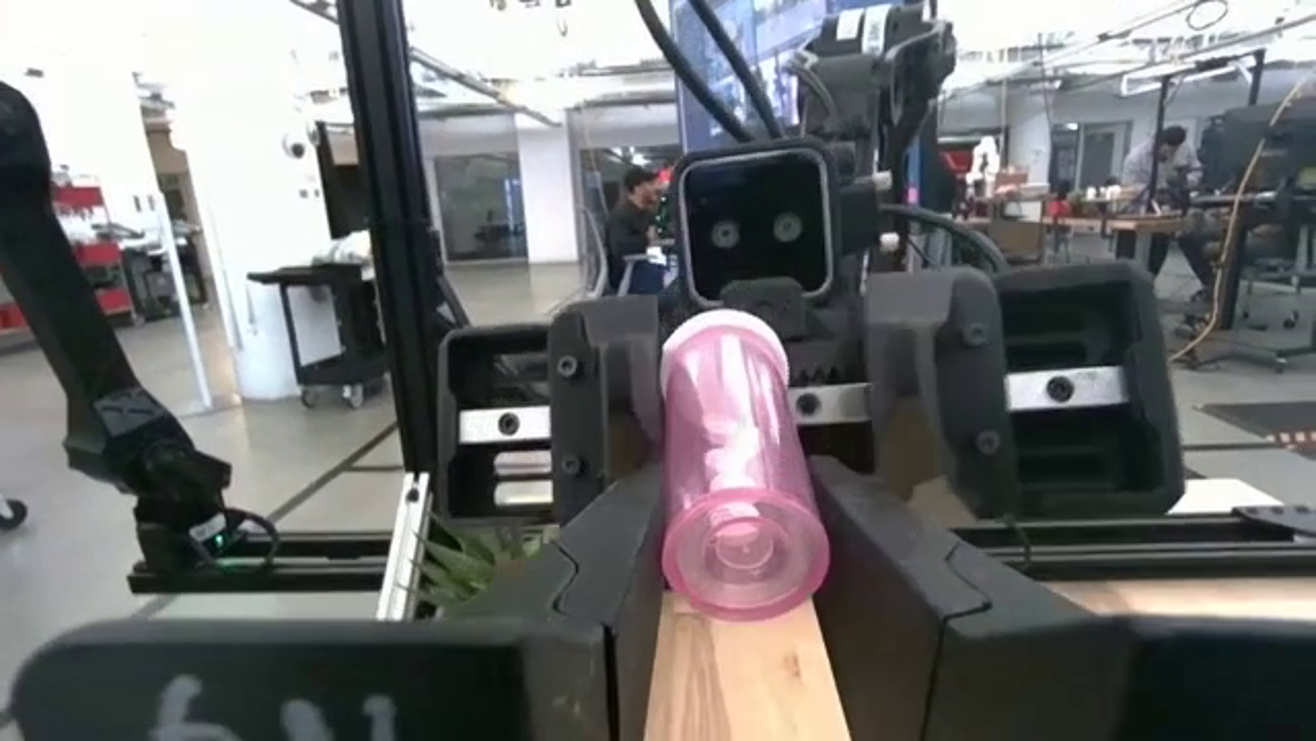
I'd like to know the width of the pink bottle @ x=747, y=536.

0.021 m.

